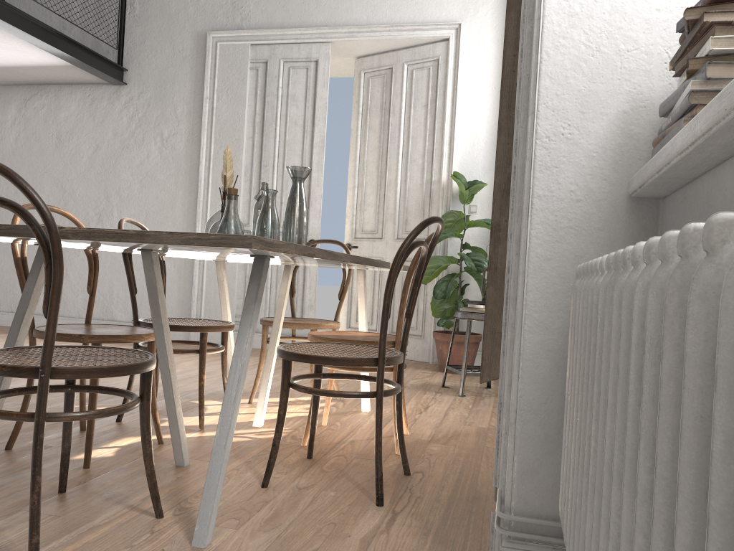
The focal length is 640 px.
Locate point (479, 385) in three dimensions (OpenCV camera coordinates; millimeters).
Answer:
(790, 732, 4449)

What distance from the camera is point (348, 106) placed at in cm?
4522

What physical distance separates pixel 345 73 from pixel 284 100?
3.48 feet

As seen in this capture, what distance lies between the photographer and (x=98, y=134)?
629 centimetres

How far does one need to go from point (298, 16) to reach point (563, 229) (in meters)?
5.08

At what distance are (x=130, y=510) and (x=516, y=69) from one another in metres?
1.79

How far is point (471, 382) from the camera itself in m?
4.59

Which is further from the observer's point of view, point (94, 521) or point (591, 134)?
point (94, 521)

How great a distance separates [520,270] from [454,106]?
4286 millimetres

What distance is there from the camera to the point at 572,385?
113 centimetres

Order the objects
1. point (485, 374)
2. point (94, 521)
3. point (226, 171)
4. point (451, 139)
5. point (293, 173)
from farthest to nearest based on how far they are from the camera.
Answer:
point (451, 139)
point (293, 173)
point (226, 171)
point (485, 374)
point (94, 521)

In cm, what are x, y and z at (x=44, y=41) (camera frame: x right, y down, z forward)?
(-260, -193, 513)

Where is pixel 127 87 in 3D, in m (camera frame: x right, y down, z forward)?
(-2.34, -1.89, 6.21)

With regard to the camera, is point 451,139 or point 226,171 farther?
point 451,139

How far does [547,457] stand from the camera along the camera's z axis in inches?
55.5

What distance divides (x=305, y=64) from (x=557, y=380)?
16.5 ft

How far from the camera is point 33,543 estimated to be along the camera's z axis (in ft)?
4.69

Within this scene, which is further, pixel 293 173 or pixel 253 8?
pixel 253 8

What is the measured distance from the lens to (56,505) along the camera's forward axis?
71.6 inches

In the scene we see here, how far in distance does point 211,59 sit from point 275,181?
1327 millimetres

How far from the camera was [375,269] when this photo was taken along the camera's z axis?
3259mm

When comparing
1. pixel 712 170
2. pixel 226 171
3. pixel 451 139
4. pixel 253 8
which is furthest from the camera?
pixel 253 8

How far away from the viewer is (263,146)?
5896mm
